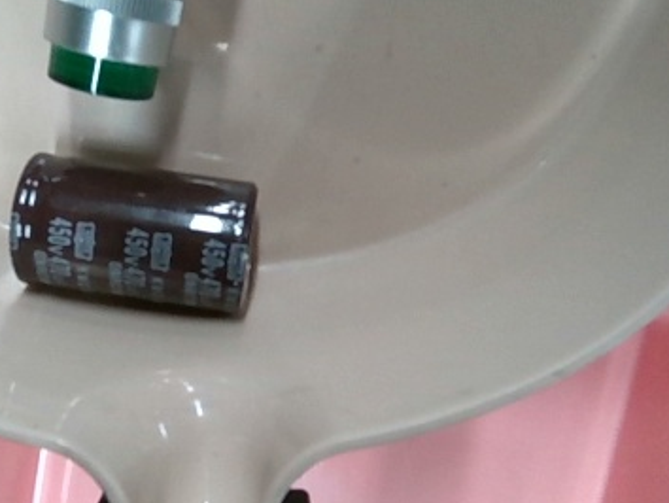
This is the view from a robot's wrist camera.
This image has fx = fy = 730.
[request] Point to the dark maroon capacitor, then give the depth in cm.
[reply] (137, 256), 15 cm
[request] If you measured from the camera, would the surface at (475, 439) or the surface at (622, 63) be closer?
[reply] The surface at (622, 63).
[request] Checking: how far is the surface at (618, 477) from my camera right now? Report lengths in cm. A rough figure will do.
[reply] It's about 39 cm away.
